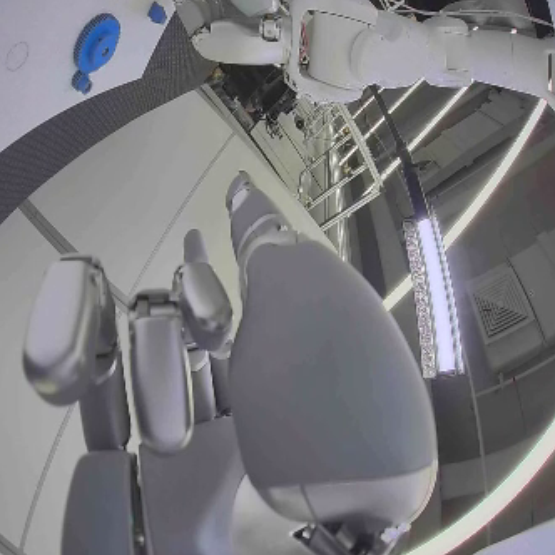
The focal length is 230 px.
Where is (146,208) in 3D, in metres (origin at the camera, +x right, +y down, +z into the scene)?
(-0.675, -0.294, 1.028)

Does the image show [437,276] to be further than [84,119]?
Yes

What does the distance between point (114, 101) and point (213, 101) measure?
1.038 metres

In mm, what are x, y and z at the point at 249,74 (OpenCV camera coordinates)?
(-203, -1386, 1626)

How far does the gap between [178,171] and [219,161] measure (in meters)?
0.282

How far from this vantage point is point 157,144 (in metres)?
1.003

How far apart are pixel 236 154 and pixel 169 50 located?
1.067 meters

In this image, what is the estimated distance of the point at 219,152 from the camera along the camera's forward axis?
1.287m

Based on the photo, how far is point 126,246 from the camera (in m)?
0.973

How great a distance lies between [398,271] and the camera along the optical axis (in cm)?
262.1

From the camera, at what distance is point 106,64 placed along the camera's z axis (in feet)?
0.647

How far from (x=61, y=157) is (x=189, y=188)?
1003mm

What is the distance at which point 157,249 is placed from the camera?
1105mm

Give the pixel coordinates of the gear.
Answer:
(94,42)

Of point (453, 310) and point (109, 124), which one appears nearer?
point (109, 124)

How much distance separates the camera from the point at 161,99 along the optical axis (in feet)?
1.540

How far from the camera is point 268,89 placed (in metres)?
1.765

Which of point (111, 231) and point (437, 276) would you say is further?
point (111, 231)
